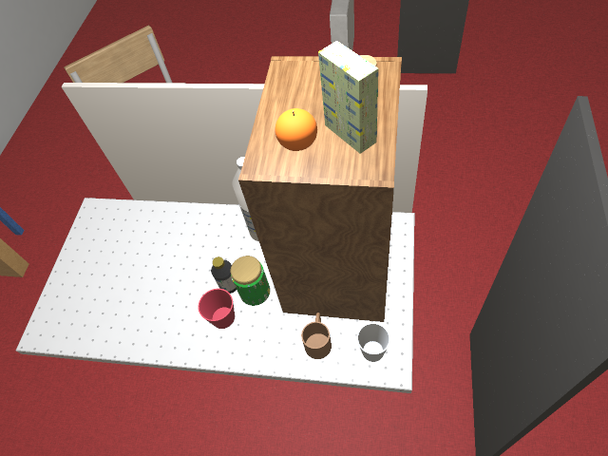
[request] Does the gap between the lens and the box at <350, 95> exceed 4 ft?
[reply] Nope
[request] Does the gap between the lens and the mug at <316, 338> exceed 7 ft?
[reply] Nope
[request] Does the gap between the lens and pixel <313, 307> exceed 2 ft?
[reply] Yep
